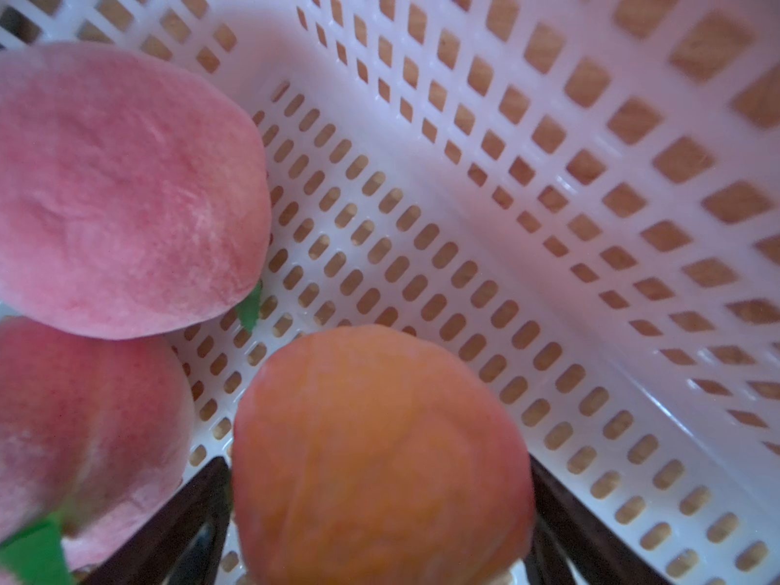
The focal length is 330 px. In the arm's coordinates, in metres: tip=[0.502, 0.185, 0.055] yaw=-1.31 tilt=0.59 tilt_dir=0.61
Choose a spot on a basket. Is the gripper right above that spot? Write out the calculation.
Basket: at (560, 179)
Going straight down, the gripper lands at: (372, 473)
Offset right in the picture ~ 0.049 m
Offset up in the picture ~ 0.074 m
Picture right, in the arm's axes = (cos(yaw), sin(yaw)) = (cos(-1.31), sin(-1.31)) = (0.258, -0.966)
Picture up, in the arm's axes = (-sin(yaw), cos(yaw)) = (0.966, 0.258)
Move = offset right * picture right + offset up * picture up = 0.049 * (0.258, -0.966) + 0.074 * (0.966, 0.258) = (0.084, -0.028) m
Target = tip + move = (0.502, 0.185) + (0.084, -0.028) = (0.586, 0.157) m
Distance to move = sqrt(0.084**2 + (-0.028)**2) = 0.089 m
Lined up (within 0.02 m)? 0.089 >= 0.02, so no
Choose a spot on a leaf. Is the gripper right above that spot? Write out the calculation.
Leaf: at (30, 555)
Going straight down, the gripper lands at: (372, 473)
Offset right in the picture ~ -0.074 m
Offset up in the picture ~ -0.011 m
Picture right, in the arm's axes = (cos(yaw), sin(yaw)) = (cos(-1.31), sin(-1.31)) = (0.258, -0.966)
Picture up, in the arm's axes = (-sin(yaw), cos(yaw)) = (0.966, 0.258)
Move = offset right * picture right + offset up * picture up = -0.074 * (0.258, -0.966) + (-0.011) * (0.966, 0.258) = (-0.030, 0.069) m
Target = tip + move = (0.502, 0.185) + (-0.030, 0.069) = (0.472, 0.254) m
Distance to move = sqrt((-0.030)**2 + 0.069**2) = 0.075 m
Lined up (within 0.02 m)? 0.075 >= 0.02, so no
